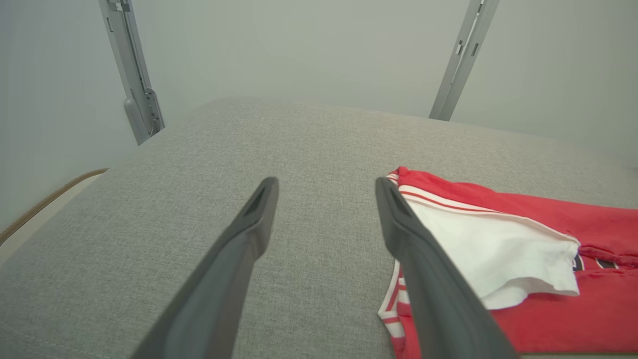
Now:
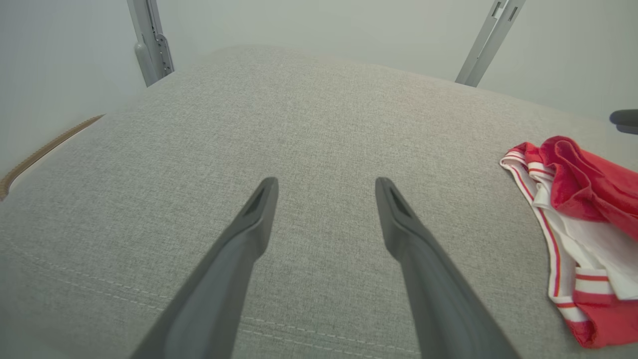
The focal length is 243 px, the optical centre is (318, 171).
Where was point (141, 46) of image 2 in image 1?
[130, 101]
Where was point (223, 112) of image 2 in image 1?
[206, 172]
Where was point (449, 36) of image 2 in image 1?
[419, 74]
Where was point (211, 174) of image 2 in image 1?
[195, 237]
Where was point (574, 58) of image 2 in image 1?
[537, 83]
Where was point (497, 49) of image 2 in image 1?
[464, 81]
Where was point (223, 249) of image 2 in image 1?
on the gripper
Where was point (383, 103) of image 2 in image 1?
[358, 149]
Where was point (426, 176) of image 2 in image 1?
hidden
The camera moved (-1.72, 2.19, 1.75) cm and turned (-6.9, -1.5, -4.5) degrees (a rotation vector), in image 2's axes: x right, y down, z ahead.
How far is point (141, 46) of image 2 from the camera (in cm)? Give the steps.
Same point in image 1: (130, 101)
Lens distortion: small
Corrected for the turn = (130, 101) rotated by (6.9, 1.5, 4.5) degrees = (139, 55)
Parallax in y = 55 − 46 = 9 px, too small to triangulate
Depth by eye ≈ 67.4 cm
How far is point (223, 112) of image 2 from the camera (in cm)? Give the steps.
Same point in image 1: (206, 172)
Lens distortion: small
Corrected for the turn = (206, 172) rotated by (6.9, 1.5, 4.5) degrees = (214, 134)
Parallax in y = 134 − 112 = 22 px
Pixels from centre = 134 − 171 = -37 px
Depth = (focal length × move down − pixels from centre × move ahead) ÷ parallax = (243 × 2.19 − (-37) × 1.75) ÷ 22 = (532.17 − (-64.75)) ÷ 22 = 596.92 ÷ 22 = 27.1 cm
